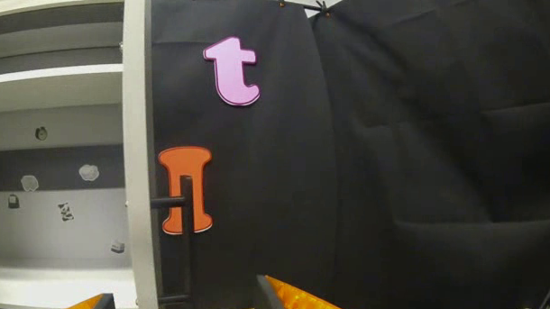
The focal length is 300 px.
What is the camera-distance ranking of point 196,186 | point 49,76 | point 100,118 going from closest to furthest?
point 49,76 → point 100,118 → point 196,186

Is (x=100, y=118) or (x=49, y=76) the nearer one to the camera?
(x=49, y=76)

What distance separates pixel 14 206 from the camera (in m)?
0.25

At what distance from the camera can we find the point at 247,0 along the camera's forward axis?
54.7cm

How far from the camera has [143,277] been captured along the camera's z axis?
86 millimetres

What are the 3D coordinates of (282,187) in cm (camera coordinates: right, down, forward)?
(1.6, 6.9, 53.1)

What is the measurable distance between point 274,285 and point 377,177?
45.9 cm

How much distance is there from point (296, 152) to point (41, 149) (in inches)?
16.99

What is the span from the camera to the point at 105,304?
3.86 inches

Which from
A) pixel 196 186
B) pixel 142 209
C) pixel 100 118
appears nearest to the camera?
pixel 142 209

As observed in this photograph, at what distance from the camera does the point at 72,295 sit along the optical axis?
20.0 cm

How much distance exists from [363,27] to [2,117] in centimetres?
68.4

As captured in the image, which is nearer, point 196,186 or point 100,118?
point 100,118

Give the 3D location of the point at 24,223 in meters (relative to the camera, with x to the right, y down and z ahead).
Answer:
(-0.321, 0.105, 0.260)

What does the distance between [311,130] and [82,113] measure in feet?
1.36

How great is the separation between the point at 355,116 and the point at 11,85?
22.35 inches

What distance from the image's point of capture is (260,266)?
0.50 metres

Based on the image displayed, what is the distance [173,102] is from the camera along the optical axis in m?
0.45

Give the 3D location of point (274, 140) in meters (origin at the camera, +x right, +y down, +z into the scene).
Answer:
(0.000, -0.028, 0.533)

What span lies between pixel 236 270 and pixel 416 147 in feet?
1.34

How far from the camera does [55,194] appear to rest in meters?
0.29

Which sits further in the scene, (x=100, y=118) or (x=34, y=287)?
(x=100, y=118)

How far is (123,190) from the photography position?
13.19 inches
